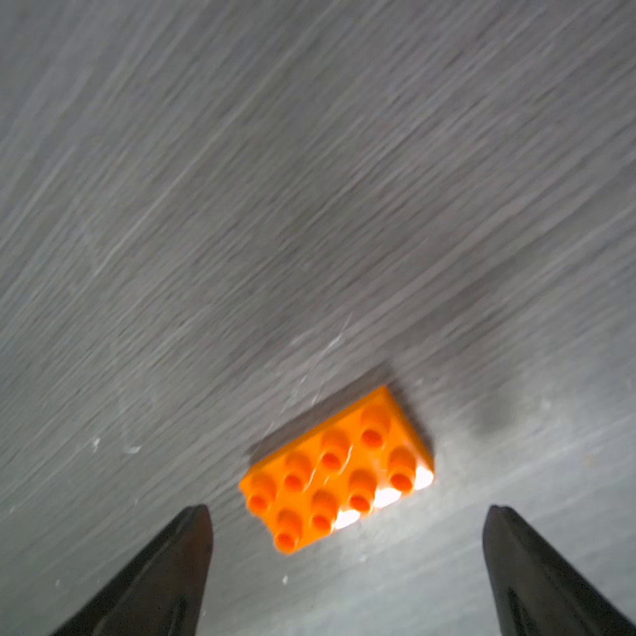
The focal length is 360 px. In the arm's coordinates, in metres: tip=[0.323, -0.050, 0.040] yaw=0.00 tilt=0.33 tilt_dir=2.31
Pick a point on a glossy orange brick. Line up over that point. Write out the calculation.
Glossy orange brick: at (360, 462)
Going straight down, the gripper lands at: (375, 478)
Gap right in the picture: about -0.006 m
Gap up in the picture: about 0.004 m
Picture right, in the arm's axes = (cos(yaw), sin(yaw)) = (cos(0.00), sin(0.00)) = (1.000, 0.000)
Picture up, in the arm's axes = (-sin(yaw), cos(yaw)) = (0.000, 1.000)
Move = gap right * picture right + gap up * picture up = -0.006 * (1.000, 0.000) + 0.004 * (0.000, 1.000) = (-0.006, 0.004) m
Goal = tip + move = (0.323, -0.050) + (-0.006, 0.004) = (0.317, -0.046) m
Length of the move = sqrt((-0.006)^2 + 0.004^2) = 0.007 m
Lined up already (within 0.02 m)? 0.007 < 0.02, so yes
